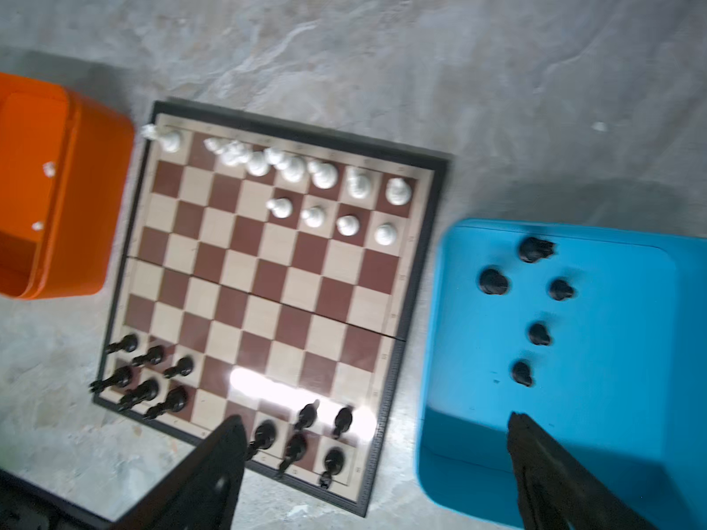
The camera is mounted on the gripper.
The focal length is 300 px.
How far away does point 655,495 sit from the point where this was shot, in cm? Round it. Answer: 21 cm
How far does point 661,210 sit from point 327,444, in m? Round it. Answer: 0.32 m
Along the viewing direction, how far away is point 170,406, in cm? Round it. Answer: 28 cm
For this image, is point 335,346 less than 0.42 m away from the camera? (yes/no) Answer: Yes
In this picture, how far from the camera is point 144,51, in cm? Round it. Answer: 33 cm
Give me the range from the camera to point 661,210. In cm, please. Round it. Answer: 21 cm
